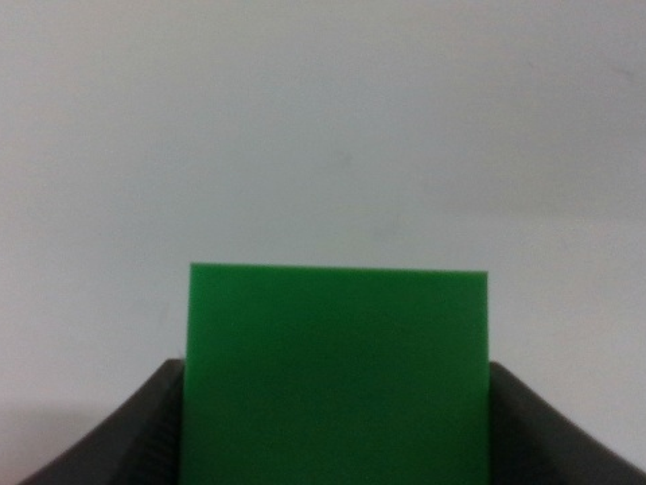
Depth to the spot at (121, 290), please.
27.1 centimeters

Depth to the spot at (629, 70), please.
28.7 centimeters

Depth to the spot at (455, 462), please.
10.3 centimeters

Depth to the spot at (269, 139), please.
28.5 centimeters

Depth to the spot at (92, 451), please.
7.9 centimeters

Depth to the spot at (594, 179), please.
27.5 centimeters

